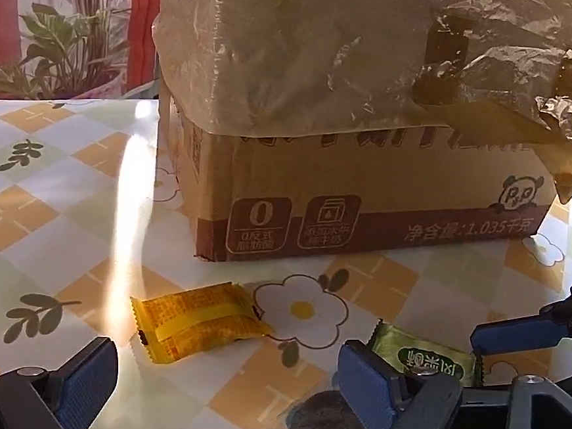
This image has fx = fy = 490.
- I'd like the distance from the camera to the cardboard box at (258,198). Give it in centimeters. Tell me briefly.
- The depth is 26.9 cm.
- From the image, estimate how long the yellow sachet really is. Give it in centimeters. Tell me briefly.
- About 6.4 cm, I think.
- Can you estimate how far the cardboard box at (258,198) is from the yellow sachet at (177,325) (centimeters)? Tell me briefly.
- Around 8.1 cm, point to point.
